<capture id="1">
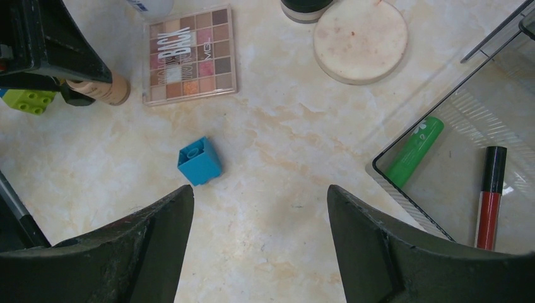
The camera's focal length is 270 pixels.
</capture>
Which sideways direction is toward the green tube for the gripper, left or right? right
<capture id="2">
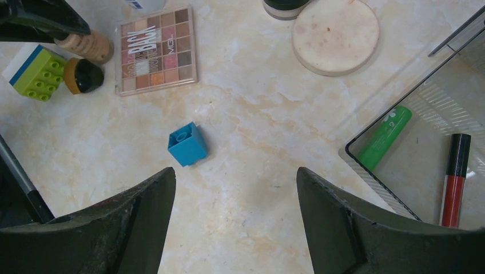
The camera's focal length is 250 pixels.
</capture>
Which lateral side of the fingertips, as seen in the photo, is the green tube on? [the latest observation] right
